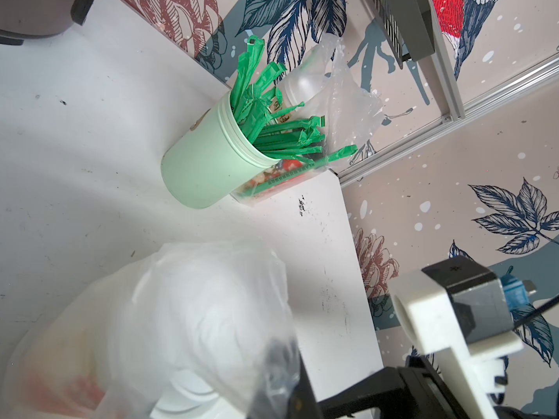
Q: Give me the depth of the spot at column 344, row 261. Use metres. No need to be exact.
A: 0.76
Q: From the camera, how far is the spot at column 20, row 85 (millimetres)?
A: 289
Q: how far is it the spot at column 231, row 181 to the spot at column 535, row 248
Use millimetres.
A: 698
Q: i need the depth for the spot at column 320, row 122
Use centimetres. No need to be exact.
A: 38
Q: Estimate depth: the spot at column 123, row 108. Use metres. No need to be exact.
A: 0.38
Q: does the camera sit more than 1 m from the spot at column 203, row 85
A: No
